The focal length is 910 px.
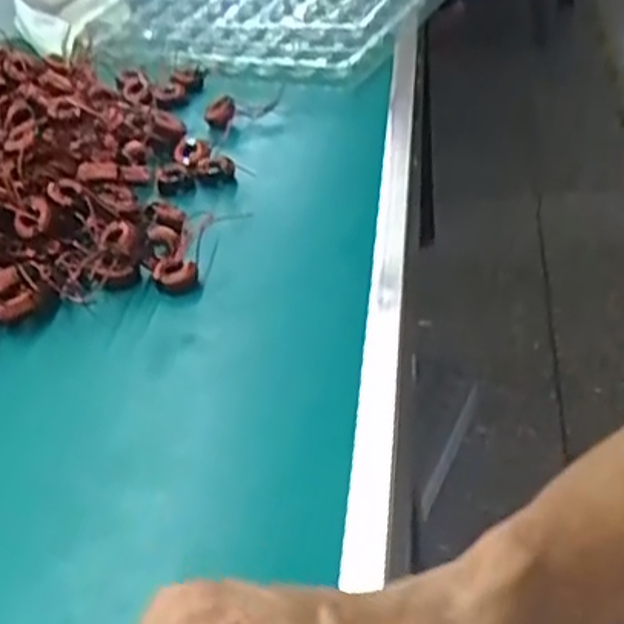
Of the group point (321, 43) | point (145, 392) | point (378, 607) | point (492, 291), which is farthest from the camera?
point (492, 291)

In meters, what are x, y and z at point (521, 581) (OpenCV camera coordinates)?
(0.064, 0.082, 0.276)

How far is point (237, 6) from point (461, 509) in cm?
77.9

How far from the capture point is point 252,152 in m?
0.685

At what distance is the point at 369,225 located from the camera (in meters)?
0.600

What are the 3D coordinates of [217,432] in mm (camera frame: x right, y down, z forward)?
(-48, 61, 458)

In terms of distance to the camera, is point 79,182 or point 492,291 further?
point 492,291

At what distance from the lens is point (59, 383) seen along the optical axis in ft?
1.620

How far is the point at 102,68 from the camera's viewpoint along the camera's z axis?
0.815 metres

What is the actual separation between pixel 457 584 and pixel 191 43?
2.126 ft

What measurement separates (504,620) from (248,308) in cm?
31.3

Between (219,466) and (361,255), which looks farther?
(361,255)

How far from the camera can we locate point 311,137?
712mm

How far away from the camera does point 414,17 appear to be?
835 mm

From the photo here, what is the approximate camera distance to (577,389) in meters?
1.472

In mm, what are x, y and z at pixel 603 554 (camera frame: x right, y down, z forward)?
(97, 81, 303)

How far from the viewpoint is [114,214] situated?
23.11 inches

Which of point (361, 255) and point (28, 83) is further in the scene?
point (28, 83)

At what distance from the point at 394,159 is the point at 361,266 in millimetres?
94

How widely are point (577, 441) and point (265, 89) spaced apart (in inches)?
31.48

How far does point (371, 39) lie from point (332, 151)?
145mm

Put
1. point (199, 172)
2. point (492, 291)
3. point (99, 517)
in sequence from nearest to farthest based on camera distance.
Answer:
point (99, 517) < point (199, 172) < point (492, 291)

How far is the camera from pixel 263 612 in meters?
0.234
